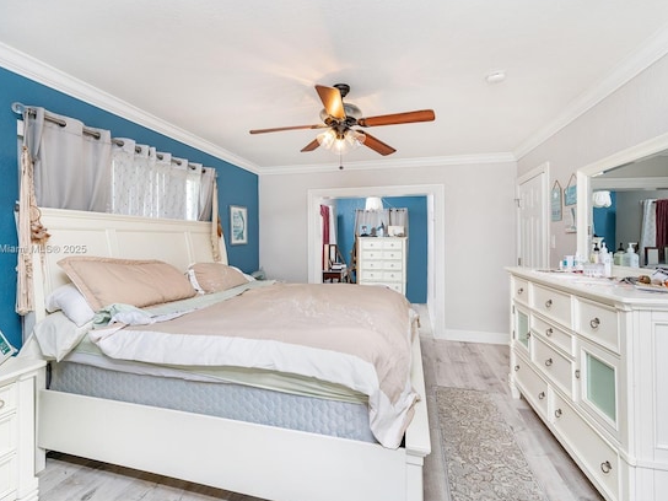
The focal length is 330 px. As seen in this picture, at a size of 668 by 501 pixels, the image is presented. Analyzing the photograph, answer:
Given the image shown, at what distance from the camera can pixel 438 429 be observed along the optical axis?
2258 millimetres

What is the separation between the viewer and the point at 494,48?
1.89 meters

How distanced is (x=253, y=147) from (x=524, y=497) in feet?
12.1

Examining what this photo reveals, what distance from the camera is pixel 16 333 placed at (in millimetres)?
1912

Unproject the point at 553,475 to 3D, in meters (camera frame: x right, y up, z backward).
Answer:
(1.15, -1.19, -1.82)

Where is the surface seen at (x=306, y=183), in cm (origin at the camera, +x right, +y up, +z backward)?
(-41, 96, -475)

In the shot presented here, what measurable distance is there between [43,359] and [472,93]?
10.5 ft

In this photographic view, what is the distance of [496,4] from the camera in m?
1.53

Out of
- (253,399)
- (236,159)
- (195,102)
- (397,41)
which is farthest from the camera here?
(236,159)

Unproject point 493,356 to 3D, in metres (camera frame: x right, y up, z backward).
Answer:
(1.71, -1.15, -3.70)

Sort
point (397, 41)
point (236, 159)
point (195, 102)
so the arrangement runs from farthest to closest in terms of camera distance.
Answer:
1. point (236, 159)
2. point (195, 102)
3. point (397, 41)

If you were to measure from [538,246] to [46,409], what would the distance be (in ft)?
13.4

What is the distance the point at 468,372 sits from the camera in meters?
3.25

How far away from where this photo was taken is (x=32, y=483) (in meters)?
1.50

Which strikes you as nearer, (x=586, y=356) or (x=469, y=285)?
(x=586, y=356)

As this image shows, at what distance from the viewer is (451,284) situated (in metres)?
4.35

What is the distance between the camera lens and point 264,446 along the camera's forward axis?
1.44 m

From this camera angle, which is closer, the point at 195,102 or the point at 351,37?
the point at 351,37

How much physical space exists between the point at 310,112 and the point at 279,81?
566 mm

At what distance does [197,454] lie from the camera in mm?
1529

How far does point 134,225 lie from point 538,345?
305cm

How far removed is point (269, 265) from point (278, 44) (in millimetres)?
3471
